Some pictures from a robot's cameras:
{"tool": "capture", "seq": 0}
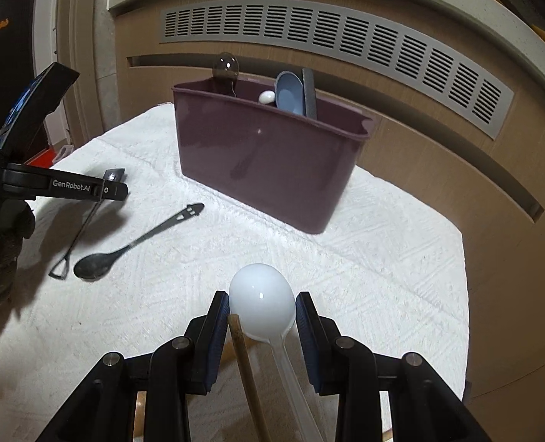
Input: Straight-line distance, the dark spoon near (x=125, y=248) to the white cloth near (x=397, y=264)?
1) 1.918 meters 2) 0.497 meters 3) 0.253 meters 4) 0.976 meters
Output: 3
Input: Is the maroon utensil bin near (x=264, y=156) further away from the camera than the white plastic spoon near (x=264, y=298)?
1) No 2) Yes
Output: 2
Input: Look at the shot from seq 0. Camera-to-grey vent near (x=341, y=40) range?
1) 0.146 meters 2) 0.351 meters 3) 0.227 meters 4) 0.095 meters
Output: 3
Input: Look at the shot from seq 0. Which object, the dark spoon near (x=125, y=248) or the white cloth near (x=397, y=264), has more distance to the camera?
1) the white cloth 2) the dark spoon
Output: 1
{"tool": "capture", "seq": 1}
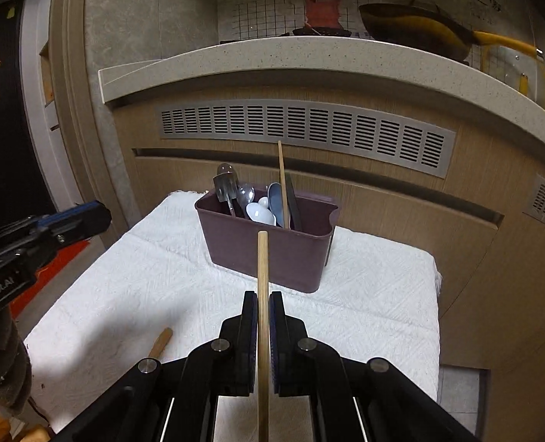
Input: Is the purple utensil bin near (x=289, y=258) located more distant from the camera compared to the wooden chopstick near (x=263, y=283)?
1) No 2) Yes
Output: 2
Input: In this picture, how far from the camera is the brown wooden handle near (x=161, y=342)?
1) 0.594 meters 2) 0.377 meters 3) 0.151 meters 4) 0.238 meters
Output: 4
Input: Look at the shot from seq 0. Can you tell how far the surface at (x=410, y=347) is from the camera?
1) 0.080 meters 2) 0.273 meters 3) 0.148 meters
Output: 3
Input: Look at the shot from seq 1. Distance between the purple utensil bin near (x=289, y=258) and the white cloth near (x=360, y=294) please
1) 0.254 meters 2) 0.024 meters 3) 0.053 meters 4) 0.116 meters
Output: 4
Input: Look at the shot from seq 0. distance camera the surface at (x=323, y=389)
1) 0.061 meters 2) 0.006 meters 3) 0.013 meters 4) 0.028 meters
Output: 1
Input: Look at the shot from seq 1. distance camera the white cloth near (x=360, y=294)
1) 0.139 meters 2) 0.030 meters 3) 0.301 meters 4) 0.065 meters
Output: 3
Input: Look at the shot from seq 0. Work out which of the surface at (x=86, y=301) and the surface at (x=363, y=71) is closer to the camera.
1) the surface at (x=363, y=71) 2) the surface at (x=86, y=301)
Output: 2
